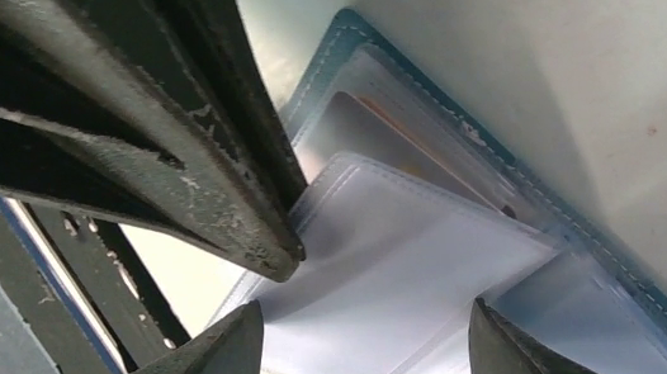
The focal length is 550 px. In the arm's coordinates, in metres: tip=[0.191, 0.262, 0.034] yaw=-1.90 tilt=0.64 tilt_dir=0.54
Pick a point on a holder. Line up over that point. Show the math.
Holder: at (600, 323)
Going straight down, the gripper lands at: (364, 315)
Offset right in the image ≈ 0.058 m
Offset up in the image ≈ 0.009 m
Image right, in the arm's axes = (cos(yaw), sin(yaw)) = (cos(-1.90), sin(-1.90)) = (-0.323, -0.946)
Image up, in the arm's axes = (-sin(yaw), cos(yaw)) = (0.946, -0.323)
Move = offset right · image right + offset up · image up = 0.058 · (-0.323, -0.946) + 0.009 · (0.946, -0.323) = (-0.010, -0.058) m
Target = tip + move = (0.191, 0.262) + (-0.010, -0.058) = (0.181, 0.204) m
Length of the move = √((-0.010)² + (-0.058)²) = 0.059 m
Lined up to begin with (within 0.02 m)? 0.059 ≥ 0.02, so no
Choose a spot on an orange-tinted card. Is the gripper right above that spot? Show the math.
Orange-tinted card: at (373, 127)
Going straight down, the gripper lands at: (364, 315)
Offset right in the image ≈ -0.001 m
Offset up in the image ≈ 0.049 m
Image right, in the arm's axes = (cos(yaw), sin(yaw)) = (cos(-1.90), sin(-1.90)) = (-0.323, -0.946)
Image up, in the arm's axes = (-sin(yaw), cos(yaw)) = (0.946, -0.323)
Move = offset right · image right + offset up · image up = -0.001 · (-0.323, -0.946) + 0.049 · (0.946, -0.323) = (0.047, -0.015) m
Target = tip + move = (0.191, 0.262) + (0.047, -0.015) = (0.238, 0.247) m
Length of the move = √(0.047² + (-0.015)²) = 0.049 m
Lined up (within 0.02 m)? 0.049 ≥ 0.02, so no
